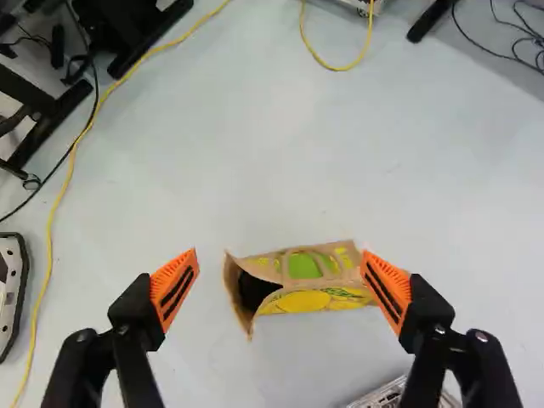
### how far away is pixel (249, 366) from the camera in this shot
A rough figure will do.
71 cm

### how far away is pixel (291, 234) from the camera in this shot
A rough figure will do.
78 cm

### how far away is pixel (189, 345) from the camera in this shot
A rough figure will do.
74 cm

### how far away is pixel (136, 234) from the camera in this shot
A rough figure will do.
84 cm

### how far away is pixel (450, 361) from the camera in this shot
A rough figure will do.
10 cm

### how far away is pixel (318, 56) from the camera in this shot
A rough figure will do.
87 cm

